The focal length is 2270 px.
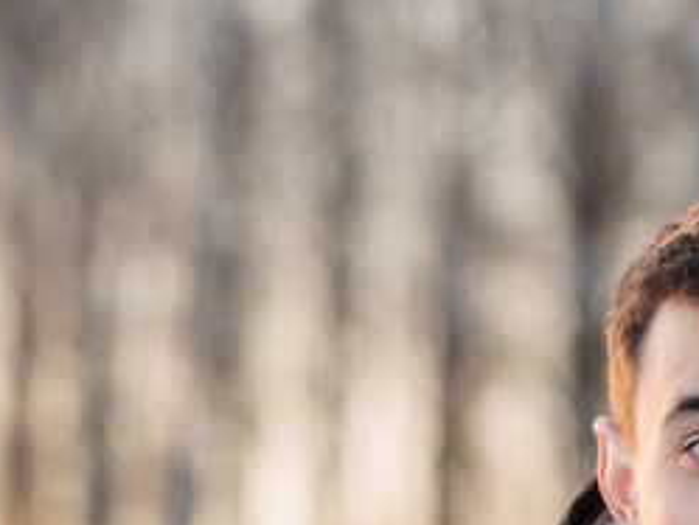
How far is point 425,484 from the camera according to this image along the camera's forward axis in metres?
19.8

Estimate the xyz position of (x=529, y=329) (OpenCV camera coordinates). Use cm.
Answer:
(144, 54, 1818)

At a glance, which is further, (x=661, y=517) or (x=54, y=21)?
(x=54, y=21)

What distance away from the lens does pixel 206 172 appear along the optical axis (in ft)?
65.2

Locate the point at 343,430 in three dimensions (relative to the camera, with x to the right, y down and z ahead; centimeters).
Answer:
(-5, 151, 2030)

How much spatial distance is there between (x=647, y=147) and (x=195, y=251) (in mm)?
4630

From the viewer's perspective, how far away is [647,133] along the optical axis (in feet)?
56.8

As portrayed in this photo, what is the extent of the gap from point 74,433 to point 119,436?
1.88ft

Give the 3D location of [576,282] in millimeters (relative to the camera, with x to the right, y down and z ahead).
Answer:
(1712, 145, 17048)

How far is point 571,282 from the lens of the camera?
1727 centimetres

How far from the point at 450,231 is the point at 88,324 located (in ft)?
12.4

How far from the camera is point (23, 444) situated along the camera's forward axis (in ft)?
69.5

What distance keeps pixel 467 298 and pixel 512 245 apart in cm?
87

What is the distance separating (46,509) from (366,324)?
3.81 metres

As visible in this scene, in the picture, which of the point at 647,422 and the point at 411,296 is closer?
the point at 647,422

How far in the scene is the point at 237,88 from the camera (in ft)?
64.9

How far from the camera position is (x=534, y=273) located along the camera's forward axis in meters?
18.1

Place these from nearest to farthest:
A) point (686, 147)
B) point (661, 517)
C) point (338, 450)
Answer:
point (661, 517)
point (686, 147)
point (338, 450)

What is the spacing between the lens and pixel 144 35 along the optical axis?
66.0 feet

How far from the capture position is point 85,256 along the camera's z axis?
806 inches

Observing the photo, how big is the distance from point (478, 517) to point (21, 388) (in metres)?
4.53

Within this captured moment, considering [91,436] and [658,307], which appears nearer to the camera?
[658,307]

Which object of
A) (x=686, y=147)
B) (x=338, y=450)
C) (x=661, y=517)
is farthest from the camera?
(x=338, y=450)
